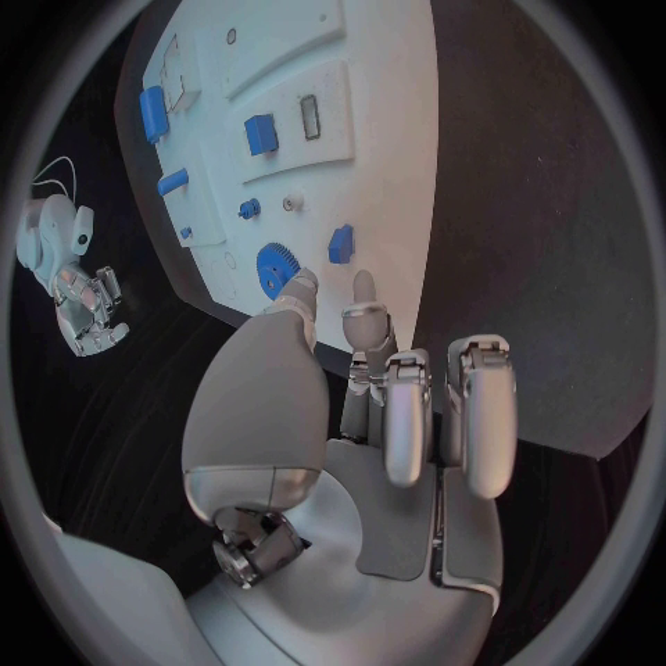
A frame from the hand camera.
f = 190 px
Input: farther from camera: the gear at x=275, y=262 or the spot at x=444, y=283?
a: the spot at x=444, y=283
b: the gear at x=275, y=262
Output: b
Input: How far does the gear at x=275, y=262 sit from the spot at x=437, y=272?
a: 14.9 cm
b: 7.7 cm
c: 28.8 cm
d: 4.0 cm
Output: a
Input: So how far away from us is the spot at x=188, y=389 in this picture?
a: 64.6 cm
b: 37.7 cm
Output: a
